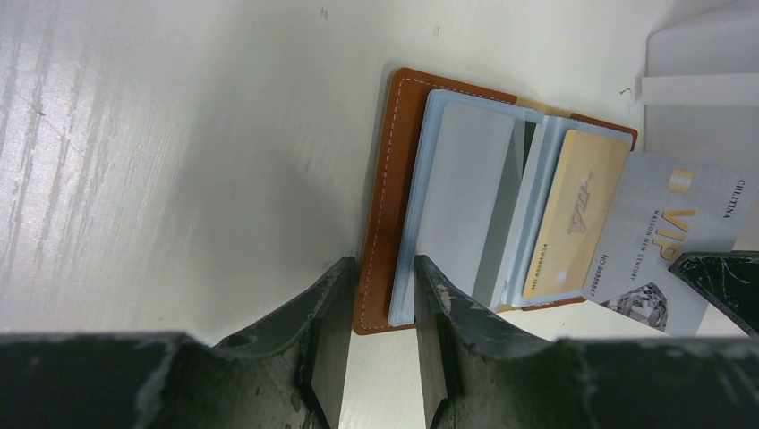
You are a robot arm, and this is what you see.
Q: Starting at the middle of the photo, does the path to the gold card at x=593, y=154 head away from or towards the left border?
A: Away from.
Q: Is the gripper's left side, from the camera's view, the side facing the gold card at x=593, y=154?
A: No.
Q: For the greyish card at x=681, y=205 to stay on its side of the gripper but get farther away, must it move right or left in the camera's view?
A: Right.
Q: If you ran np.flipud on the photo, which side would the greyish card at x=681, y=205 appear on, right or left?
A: Right.
